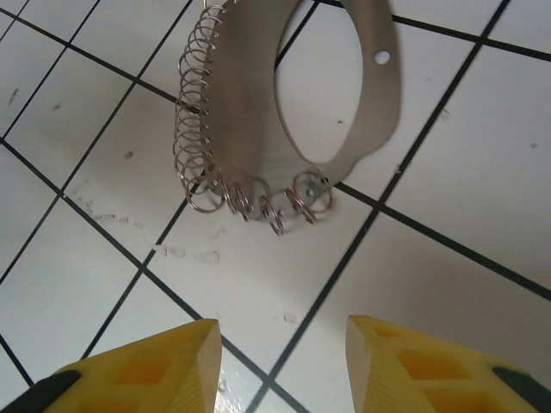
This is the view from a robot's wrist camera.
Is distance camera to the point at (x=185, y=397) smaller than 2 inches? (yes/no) No.
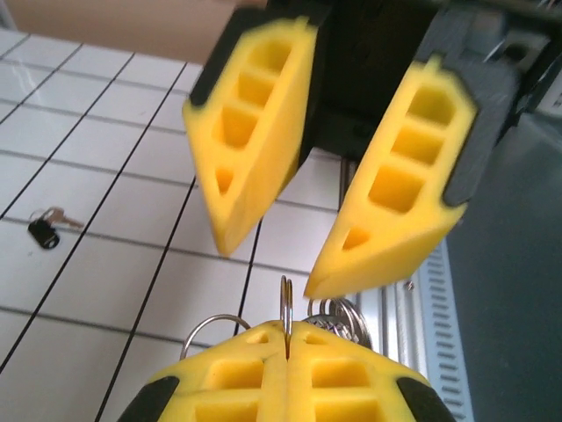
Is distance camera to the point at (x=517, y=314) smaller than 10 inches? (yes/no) No.
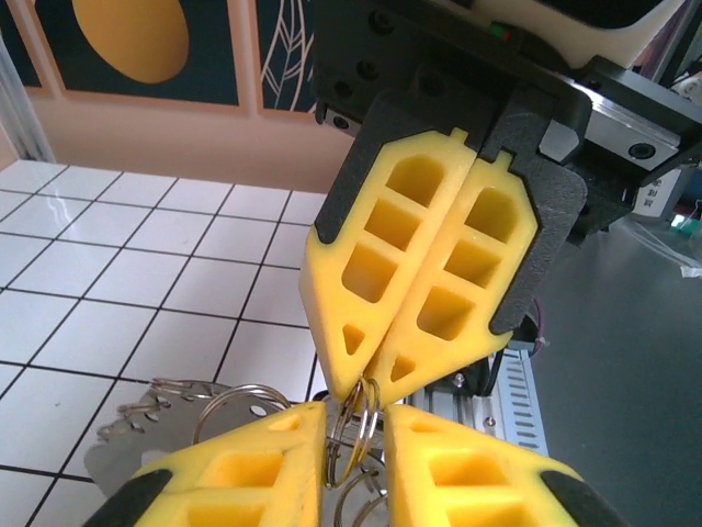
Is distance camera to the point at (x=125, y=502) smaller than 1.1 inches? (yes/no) No.
